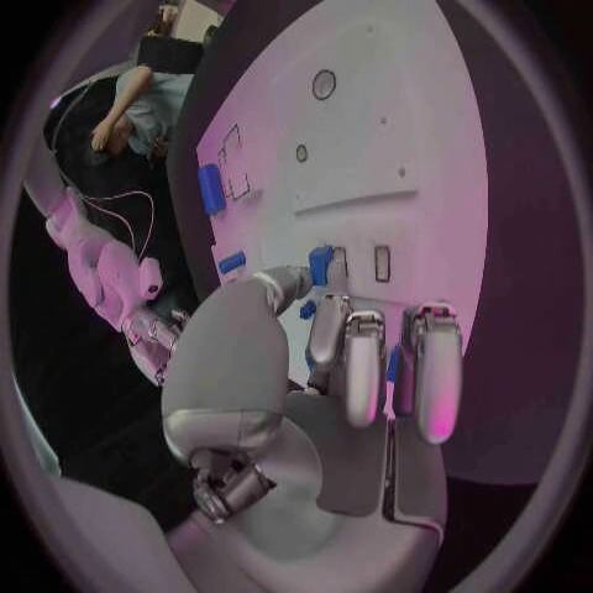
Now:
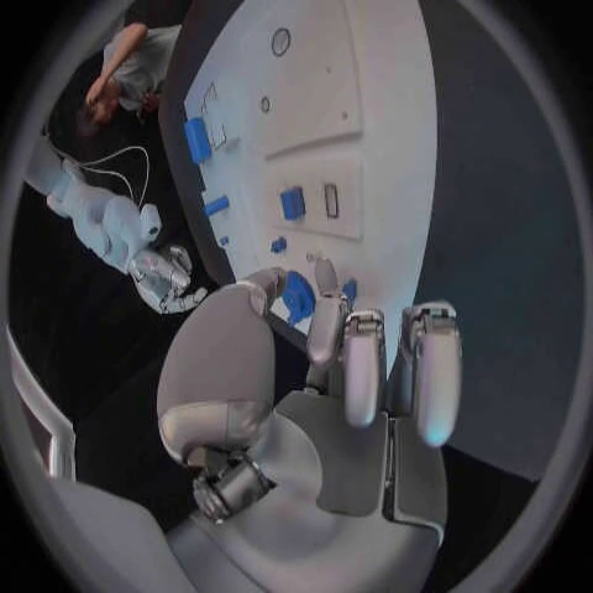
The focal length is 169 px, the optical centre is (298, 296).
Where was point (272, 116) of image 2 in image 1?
[309, 167]
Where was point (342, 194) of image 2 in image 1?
[395, 257]
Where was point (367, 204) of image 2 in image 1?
[420, 267]
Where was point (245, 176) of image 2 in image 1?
[268, 232]
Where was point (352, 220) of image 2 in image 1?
[405, 285]
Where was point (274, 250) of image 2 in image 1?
[303, 316]
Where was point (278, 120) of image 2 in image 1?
[318, 171]
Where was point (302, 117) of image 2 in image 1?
[349, 170]
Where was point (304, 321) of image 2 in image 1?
hidden
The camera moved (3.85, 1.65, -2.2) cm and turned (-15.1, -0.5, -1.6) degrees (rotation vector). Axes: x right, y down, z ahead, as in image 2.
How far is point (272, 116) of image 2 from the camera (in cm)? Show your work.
In image 1: (309, 167)
Lens distortion: too large to triangulate
Estimated depth ≈ 12.2 cm
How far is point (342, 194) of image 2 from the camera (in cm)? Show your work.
In image 1: (395, 257)
Lens distortion: too large to triangulate
Estimated depth ≈ 12.4 cm
